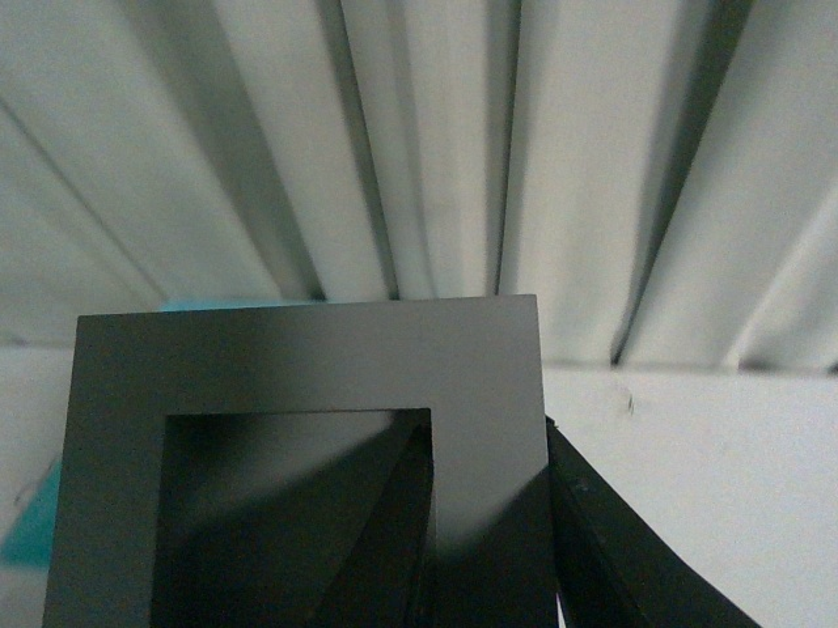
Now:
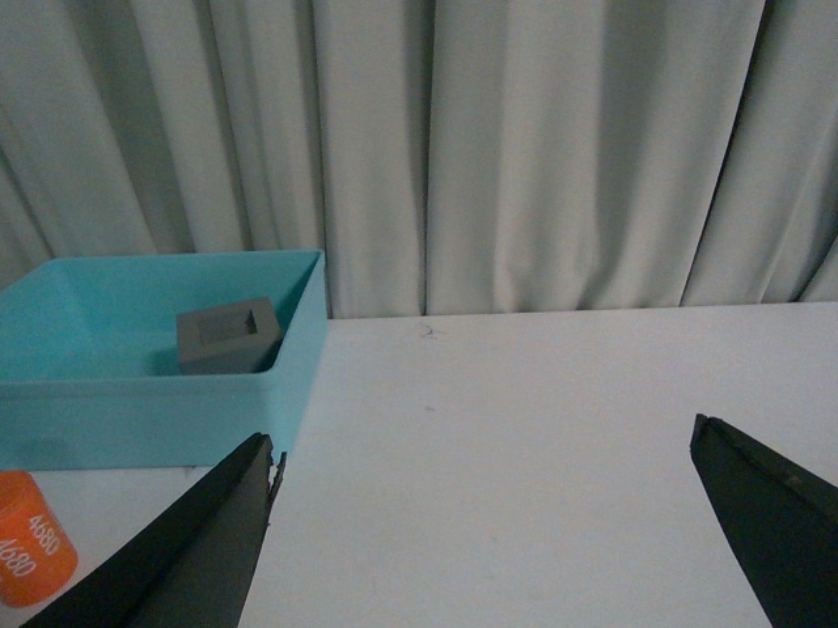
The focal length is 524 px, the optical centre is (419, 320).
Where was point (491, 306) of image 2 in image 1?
[716, 364]
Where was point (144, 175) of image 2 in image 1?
[254, 207]
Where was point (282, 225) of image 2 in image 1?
[440, 279]
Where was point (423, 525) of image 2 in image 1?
out of view
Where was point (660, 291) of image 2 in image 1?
out of view
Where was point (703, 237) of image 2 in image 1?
out of view
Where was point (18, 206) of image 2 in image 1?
[111, 243]
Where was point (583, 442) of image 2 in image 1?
out of view
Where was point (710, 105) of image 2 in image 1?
out of view
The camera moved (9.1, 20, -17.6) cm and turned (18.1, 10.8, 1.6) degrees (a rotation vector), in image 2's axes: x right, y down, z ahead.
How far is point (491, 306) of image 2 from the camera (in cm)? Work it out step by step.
Match in image 1: (716, 364)
Lens distortion: small
Without the rotation = (716, 364) rotated by (-18.1, -10.8, -1.6) degrees = (616, 523)
Disparity in y = 523 - 306 = 217 px
Pixels from centre = 523 - 320 = 203 px
Depth = (focal length * move down - pixels from centre * move ahead) / disparity = (524 * 20 - 203 * (-17.6)) / 217 = (10480 - (-3572.8)) / 217 = 14052.8 / 217 = 64.8 cm
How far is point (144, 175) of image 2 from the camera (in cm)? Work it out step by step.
Match in image 1: (254, 207)
Lens distortion: small
Without the rotation = (254, 207) rotated by (-18.1, -10.8, -1.6) degrees = (139, 379)
Disparity in y = 379 - 175 = 204 px
Pixels from centre = 379 - 320 = 59 px
Depth = (focal length * move down - pixels from centre * move ahead) / disparity = (524 * 20 - 59 * (-17.6)) / 204 = (10480 - (-1038.4)) / 204 = 11518.4 / 204 = 56.5 cm
